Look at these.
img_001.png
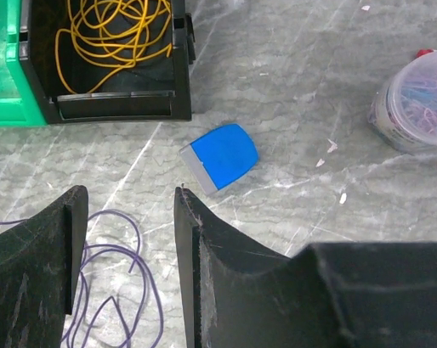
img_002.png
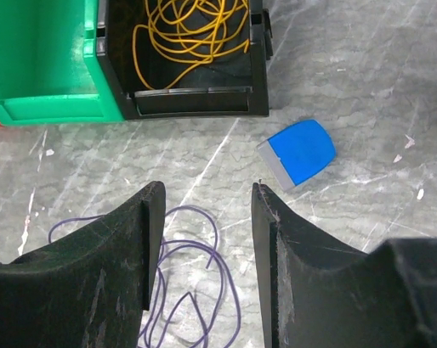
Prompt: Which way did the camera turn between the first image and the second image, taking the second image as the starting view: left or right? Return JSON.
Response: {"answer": "right"}

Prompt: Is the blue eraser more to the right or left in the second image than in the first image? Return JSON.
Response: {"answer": "right"}

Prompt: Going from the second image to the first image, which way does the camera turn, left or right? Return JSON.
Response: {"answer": "right"}

